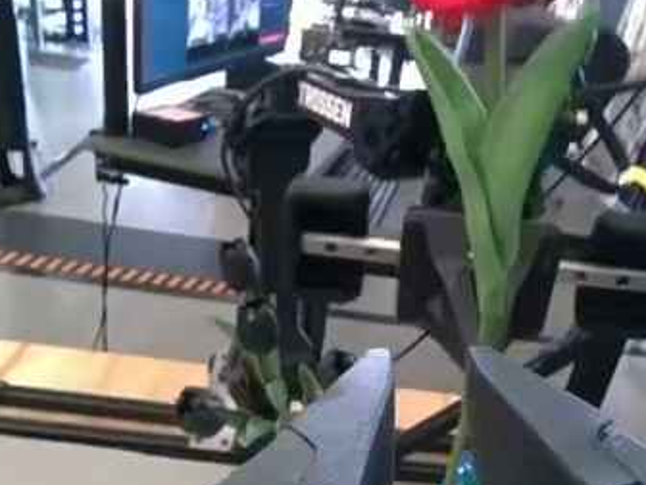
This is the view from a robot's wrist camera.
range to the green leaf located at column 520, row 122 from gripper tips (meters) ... 0.084
